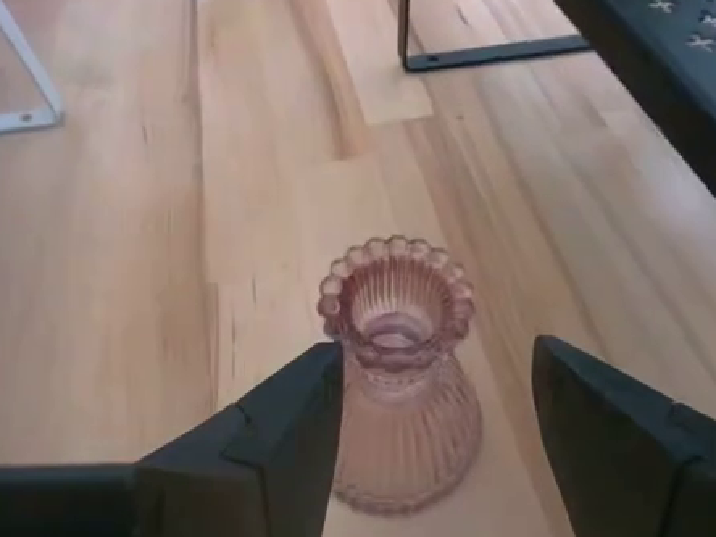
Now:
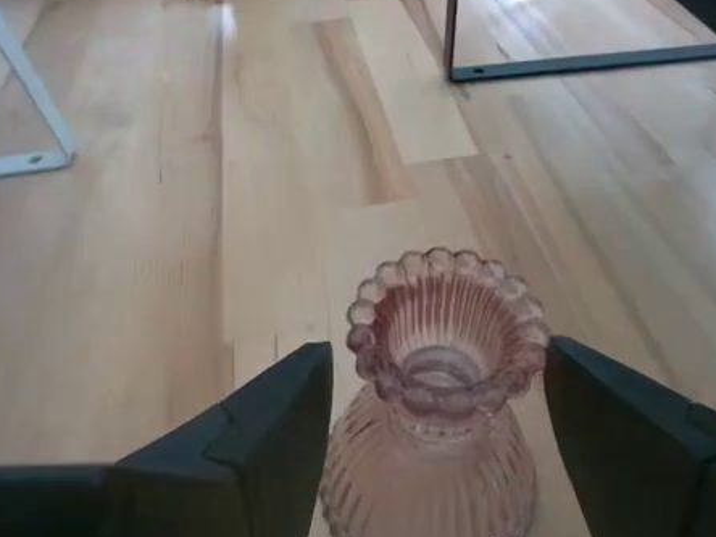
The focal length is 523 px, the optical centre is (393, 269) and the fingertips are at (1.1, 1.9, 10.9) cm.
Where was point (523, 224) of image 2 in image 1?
[470, 180]
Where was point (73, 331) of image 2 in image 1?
[74, 276]
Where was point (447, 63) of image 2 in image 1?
[402, 54]
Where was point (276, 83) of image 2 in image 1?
[249, 45]
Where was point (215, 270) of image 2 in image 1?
[199, 220]
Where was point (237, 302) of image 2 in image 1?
[220, 249]
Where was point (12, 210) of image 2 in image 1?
[7, 166]
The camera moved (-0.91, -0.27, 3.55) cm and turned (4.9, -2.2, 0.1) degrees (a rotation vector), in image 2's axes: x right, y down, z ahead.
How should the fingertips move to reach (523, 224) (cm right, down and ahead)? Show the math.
Same point in image 1: (470, 180)
Lens distortion: small
Corrected for the turn = (470, 180) rotated by (-4.9, 2.2, -0.1) degrees = (490, 225)
Parallax in x = 490 - 523 = -33 px
Pixels from centre = 490 - 393 = 97 px
Depth = (focal length * move right - pixels from centre * move ahead) / parallax = (523 * (-0.91) - 97 * 3.55) / (-33) = (-475.93 - 344.35) / (-33) = -820.28 / (-33) = 24.9 cm
Right of the camera = (x - centre x) * depth / focal length = (523 - 393) * 24.9 / 523 = 6.2 cm
Down from the camera = (y - centre y) * depth / focal length = (224 - 269) * 24.9 / 523 = -2.1 cm
Offset = (right, down, depth) - fingertips = (6.2, -2.1, 24.9) - (1.1, 1.9, 10.9) = (5.1, -4.0, 14.0) cm
Between the fingers? no
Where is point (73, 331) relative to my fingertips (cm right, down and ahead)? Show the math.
Same point in image 1: (74, 276)
Lens distortion: small
Corrected for the turn = (74, 276) rotated by (-4.9, 2.2, -0.1) degrees = (100, 321)
Parallax in x = 100 - 73 = 27 px
Pixels from centre = 100 - 393 = -293 px
Depth = (focal length * move right - pixels from centre * move ahead) / parallax = (523 * (-0.91) - (-293) * 3.55) / 27 = (-475.93 - (-1040.15)) / 27 = 564.22 / 27 = 20.9 cm
Right of the camera = (x - centre x) * depth / focal length = (73 - 393) * 20.9 / 523 = -12.8 cm
Down from the camera = (y - centre y) * depth / focal length = (331 - 269) * 20.9 / 523 = 2.5 cm
Offset = (right, down, depth) - fingertips = (-12.8, 2.5, 20.9) - (1.1, 1.9, 10.9) = (-13.9, 0.6, 10.0) cm
Between the fingers? no
